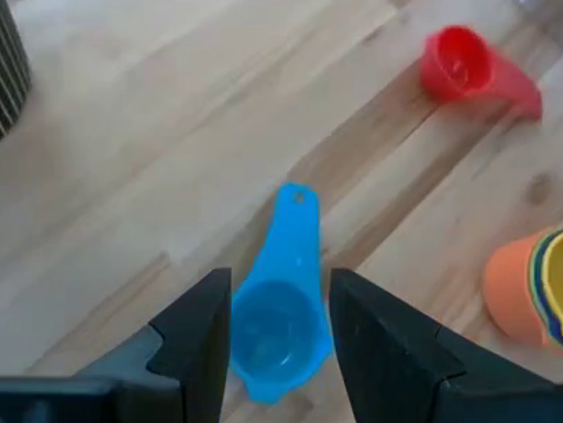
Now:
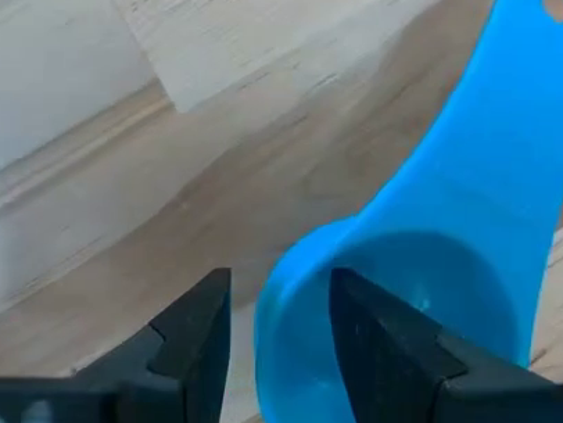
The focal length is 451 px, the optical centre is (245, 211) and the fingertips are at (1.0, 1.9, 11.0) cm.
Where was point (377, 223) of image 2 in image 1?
[254, 279]
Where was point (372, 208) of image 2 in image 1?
[252, 279]
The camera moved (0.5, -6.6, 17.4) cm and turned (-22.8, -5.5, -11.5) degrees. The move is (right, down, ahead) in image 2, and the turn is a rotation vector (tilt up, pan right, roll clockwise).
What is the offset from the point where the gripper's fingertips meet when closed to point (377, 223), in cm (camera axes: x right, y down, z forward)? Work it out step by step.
Same point in image 1: (254, 279)
Lens distortion: small
Without the rotation = (254, 279) rotated by (22.8, 5.5, 11.5) degrees = (303, 103)
Disparity in y = 103 - 223 = -120 px
Pixels from centre = 103 - 211 = -108 px
Depth = (focal length * move down - pixels from centre * move ahead) / disparity = (451 * (-6.6) - (-108) * 17.4) / (-120) = (-2976.6 - (-1879.2)) / (-120) = -1097.4 / (-120) = 9.1 cm
Right of the camera = (x - centre x) * depth / focal length = (377 - 245) * 9.1 / 451 = 2.7 cm
Down from the camera = (y - centre y) * depth / focal length = (223 - 211) * 9.1 / 451 = 0.2 cm
From the fingertips = (right, down, depth) - fingertips = (2.7, 0.2, 9.1) - (1.0, 1.9, 11.0) = (1.7, -1.7, -1.9) cm
If I closed now, would that point be between the fingertips? no
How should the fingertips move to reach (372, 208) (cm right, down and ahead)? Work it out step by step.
Same point in image 1: (252, 279)
Lens distortion: small
Without the rotation = (252, 279) rotated by (22.8, 5.5, 11.5) degrees = (301, 102)
Disparity in y = 102 - 208 = -106 px
Pixels from centre = 102 - 211 = -109 px
Depth = (focal length * move down - pixels from centre * move ahead) / disparity = (451 * (-6.6) - (-109) * 17.4) / (-106) = (-2976.6 - (-1896.6)) / (-106) = -1080 / (-106) = 10.2 cm
Right of the camera = (x - centre x) * depth / focal length = (372 - 245) * 10.2 / 451 = 2.9 cm
Down from the camera = (y - centre y) * depth / focal length = (208 - 211) * 10.2 / 451 = -0.1 cm
From the fingertips = (right, down, depth) - fingertips = (2.9, -0.1, 10.2) - (1.0, 1.9, 11.0) = (1.9, -2.0, -0.8) cm
If I closed now, would that point be between the fingertips? no
